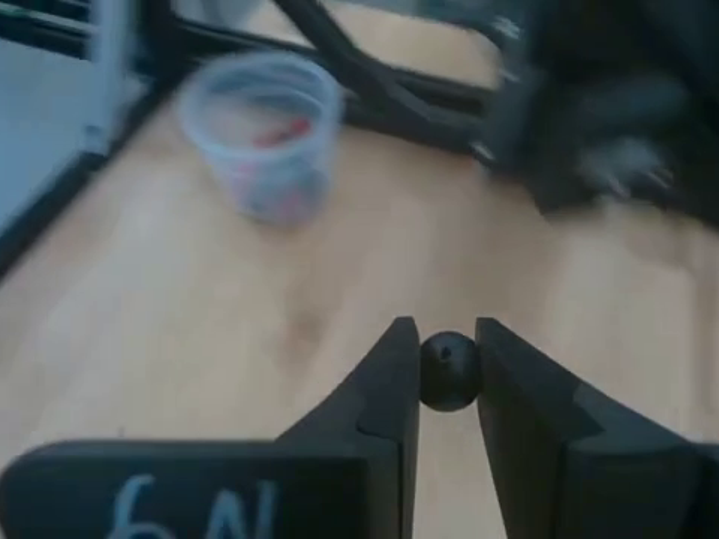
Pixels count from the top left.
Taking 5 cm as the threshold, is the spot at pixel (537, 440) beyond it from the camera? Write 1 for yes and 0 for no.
1
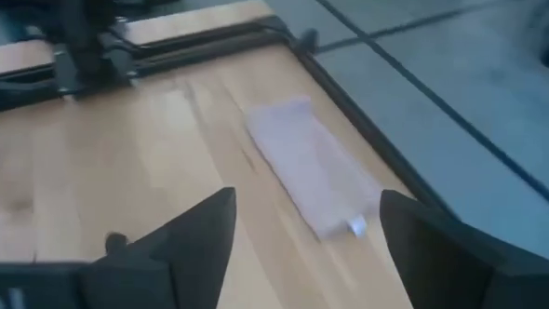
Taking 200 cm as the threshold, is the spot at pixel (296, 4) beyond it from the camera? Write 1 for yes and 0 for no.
1
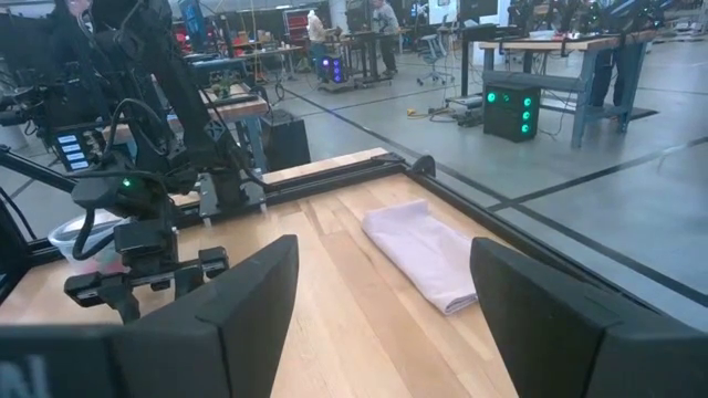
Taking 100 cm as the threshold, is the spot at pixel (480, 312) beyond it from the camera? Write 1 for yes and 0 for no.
0
